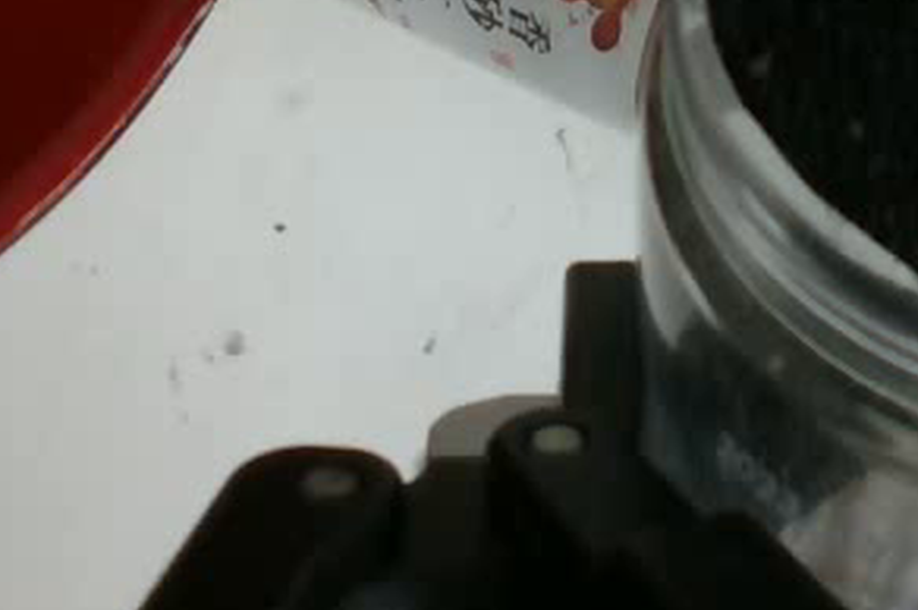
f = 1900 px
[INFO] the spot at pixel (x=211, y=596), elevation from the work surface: 6.1 inches
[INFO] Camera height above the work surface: 8.3 inches
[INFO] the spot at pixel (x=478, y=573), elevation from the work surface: 6.5 inches
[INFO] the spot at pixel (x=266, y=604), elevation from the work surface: 6.3 inches
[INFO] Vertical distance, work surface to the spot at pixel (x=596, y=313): 6.0 inches
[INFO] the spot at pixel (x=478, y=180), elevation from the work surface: 0.0 inches
